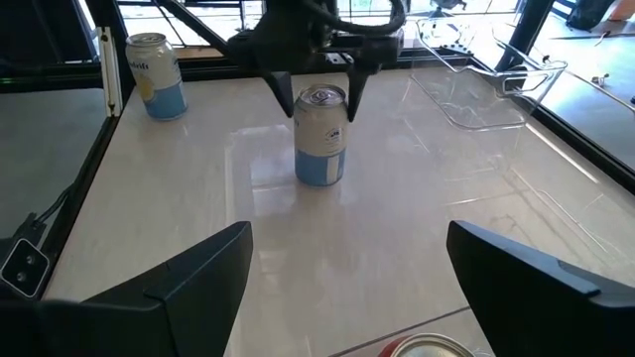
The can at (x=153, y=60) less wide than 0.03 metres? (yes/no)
no
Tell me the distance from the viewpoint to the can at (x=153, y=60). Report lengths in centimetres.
46.1 centimetres
